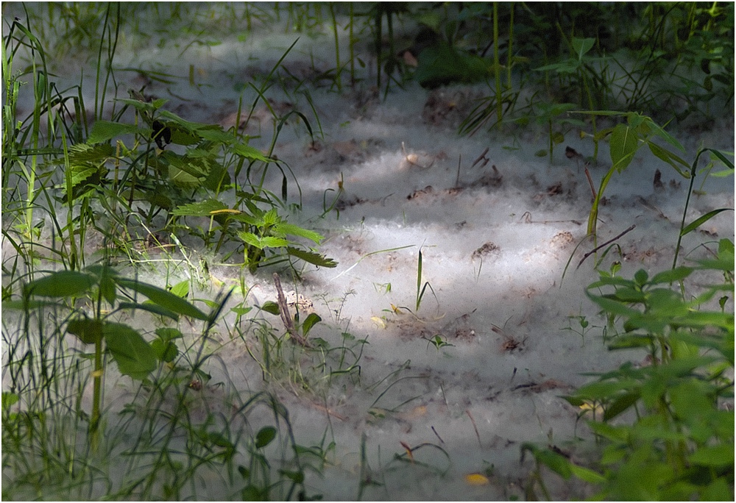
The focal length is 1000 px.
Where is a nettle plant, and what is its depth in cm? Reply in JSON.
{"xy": [190, 184], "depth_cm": 123.5}
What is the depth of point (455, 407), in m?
1.050
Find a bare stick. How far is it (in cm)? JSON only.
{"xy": [287, 315], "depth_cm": 110.7}
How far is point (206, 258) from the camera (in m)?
1.230
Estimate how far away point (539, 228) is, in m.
1.368
